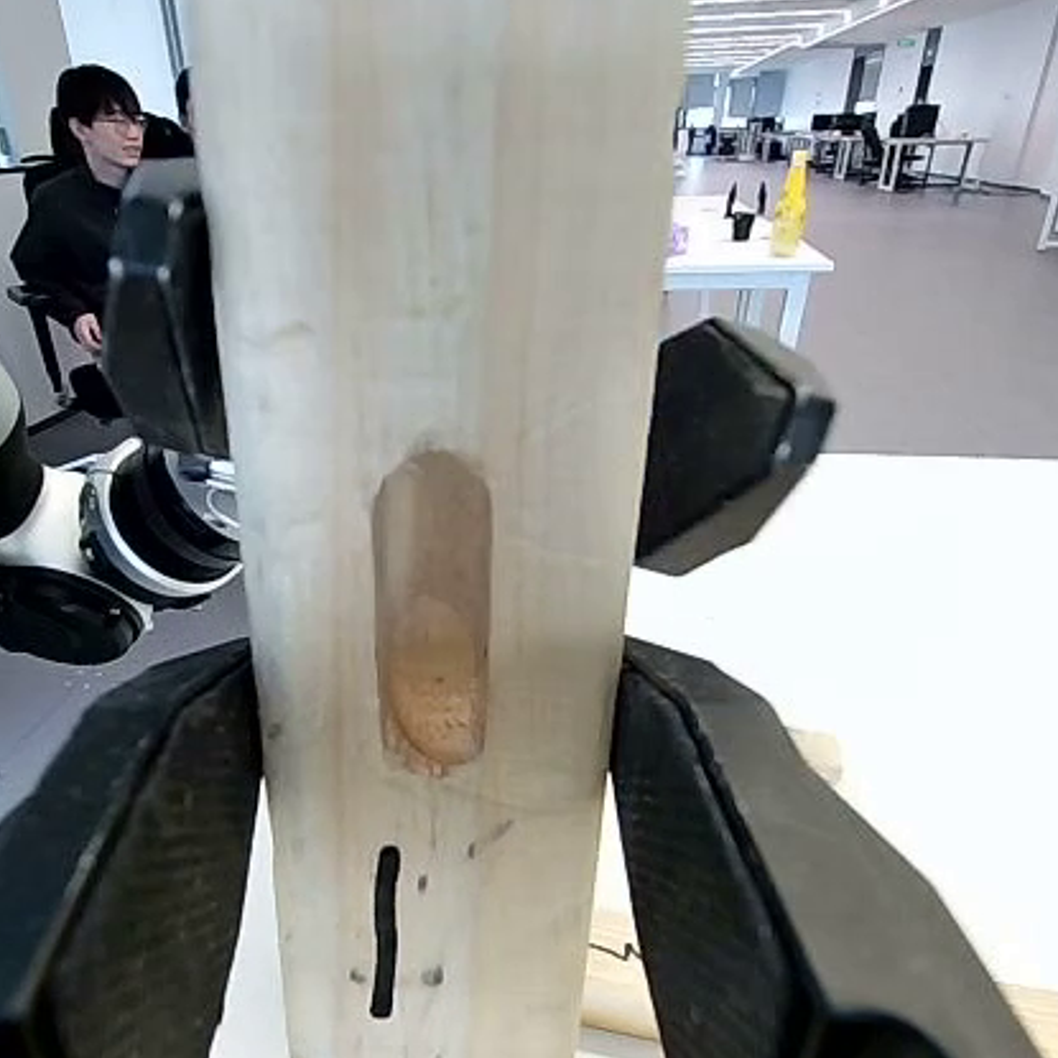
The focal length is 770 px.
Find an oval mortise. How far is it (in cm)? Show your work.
Pixel: (429, 605)
Endpoints: (433, 449), (433, 771)
Size in pixels = 771 - 449 = 322 px
Actual size ≈ 3.5 cm
Distance from the camera = focal length · actual size / size in pixels = 770 · 3.5 / 322 = 8.4 cm
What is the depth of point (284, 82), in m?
0.066
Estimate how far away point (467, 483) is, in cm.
7.4
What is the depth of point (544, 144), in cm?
6.5
